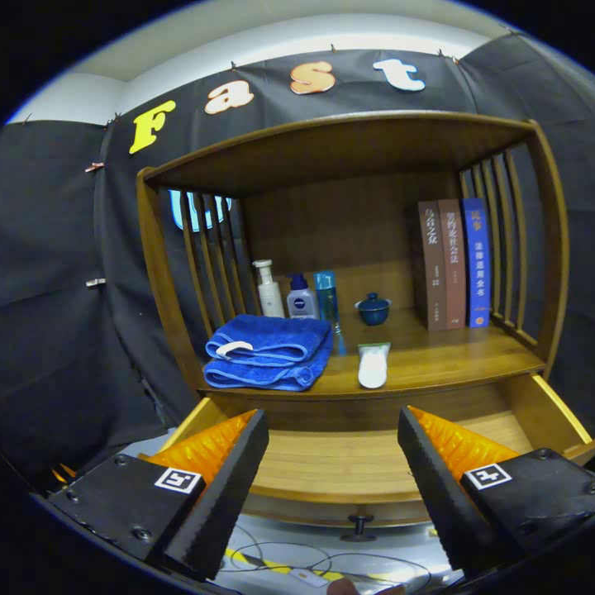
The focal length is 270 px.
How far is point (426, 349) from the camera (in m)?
0.42
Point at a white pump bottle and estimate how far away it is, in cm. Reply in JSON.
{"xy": [269, 289], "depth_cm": 53.5}
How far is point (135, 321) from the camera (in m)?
1.00
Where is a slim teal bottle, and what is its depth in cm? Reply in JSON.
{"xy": [326, 297], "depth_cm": 52.4}
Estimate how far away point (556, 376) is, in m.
0.75
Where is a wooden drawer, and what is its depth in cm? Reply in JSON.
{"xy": [335, 463], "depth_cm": 32.4}
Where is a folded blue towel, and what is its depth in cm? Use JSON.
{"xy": [268, 351], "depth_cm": 38.5}
